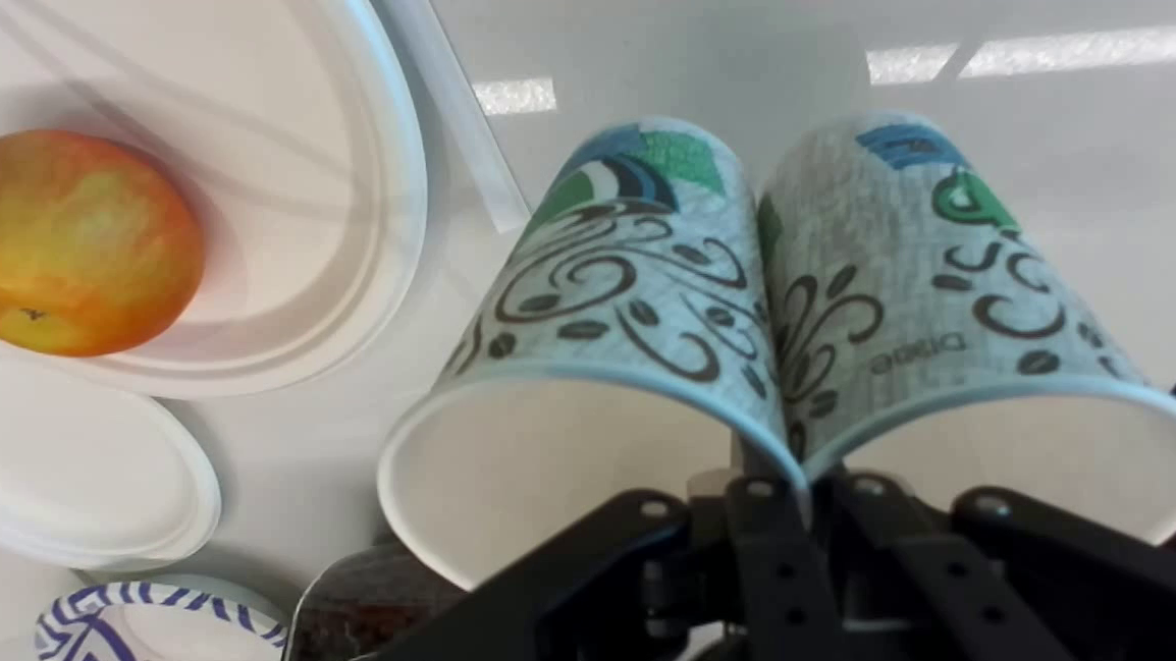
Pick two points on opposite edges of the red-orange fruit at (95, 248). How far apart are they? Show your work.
Physical size ≈ 7.6 cm
Edge pixels: (95, 136), (95, 355)
Size in pixels = 355 - 136 = 219 px
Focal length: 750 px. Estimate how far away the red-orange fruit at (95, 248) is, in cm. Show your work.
Depth = focal length × physical size / size in pixels = 750 × 7.6 / 219 = 26.0 cm
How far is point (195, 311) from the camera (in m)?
0.314
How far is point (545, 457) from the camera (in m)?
0.180
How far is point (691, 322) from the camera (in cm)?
13.7
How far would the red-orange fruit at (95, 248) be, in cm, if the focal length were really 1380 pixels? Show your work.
Depth = focal length × physical size / size in pixels = 1380 × 7.6 / 219 = 47.9 cm
